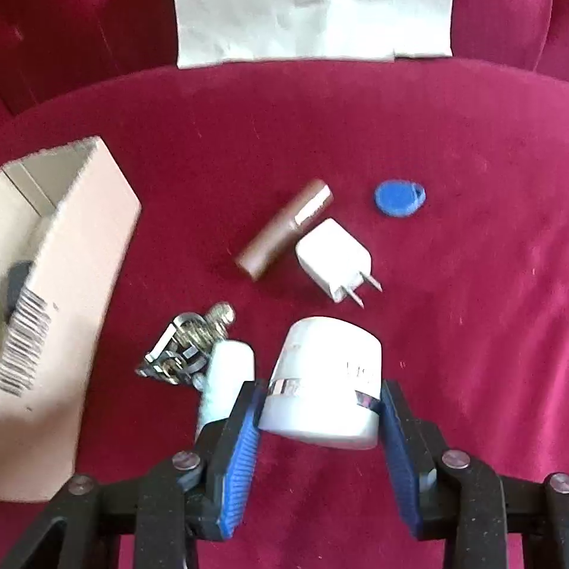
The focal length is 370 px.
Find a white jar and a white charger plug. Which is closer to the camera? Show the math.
White jar: pixel (326, 378), depth ≈ 10.3 cm
White charger plug: pixel (329, 253), depth ≈ 19.0 cm
Compare the depths: 10.3 < 19.0
Answer: white jar
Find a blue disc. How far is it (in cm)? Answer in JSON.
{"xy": [395, 196], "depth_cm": 22.6}
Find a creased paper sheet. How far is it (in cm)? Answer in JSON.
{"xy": [365, 3], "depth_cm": 29.3}
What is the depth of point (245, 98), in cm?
29.4
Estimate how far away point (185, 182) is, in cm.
25.1
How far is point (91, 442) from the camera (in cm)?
17.2
